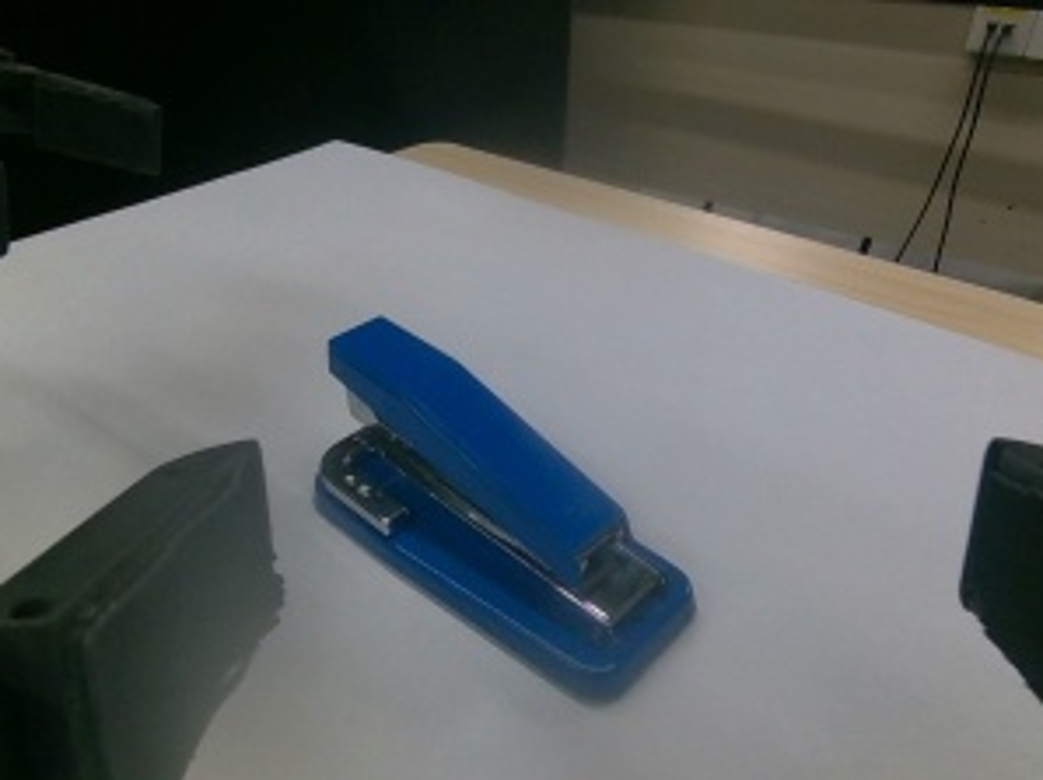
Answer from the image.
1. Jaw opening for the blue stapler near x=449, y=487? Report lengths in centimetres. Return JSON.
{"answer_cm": 5.8}
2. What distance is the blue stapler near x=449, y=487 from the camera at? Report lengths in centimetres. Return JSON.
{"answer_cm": 23.5}
